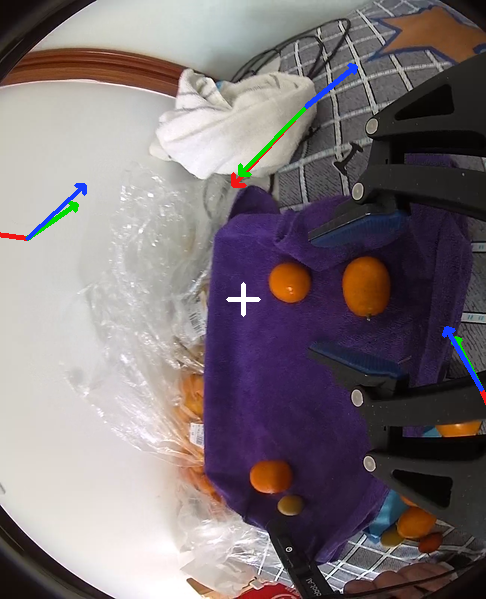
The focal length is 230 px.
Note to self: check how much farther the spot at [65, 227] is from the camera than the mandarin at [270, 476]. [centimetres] 8.4 centimeters
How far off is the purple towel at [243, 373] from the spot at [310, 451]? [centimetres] 11.0 centimeters
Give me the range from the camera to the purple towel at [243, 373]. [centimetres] 24.1 centimeters
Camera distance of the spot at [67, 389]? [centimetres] 24.8 centimeters
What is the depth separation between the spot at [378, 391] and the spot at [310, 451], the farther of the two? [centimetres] 10.4 centimeters
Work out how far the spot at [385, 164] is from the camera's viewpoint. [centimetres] 5.8 centimeters
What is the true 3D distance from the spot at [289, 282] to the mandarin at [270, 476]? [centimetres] 17.9 centimeters
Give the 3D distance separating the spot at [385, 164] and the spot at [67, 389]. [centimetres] 42.9 centimeters
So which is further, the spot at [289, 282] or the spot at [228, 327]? the spot at [228, 327]
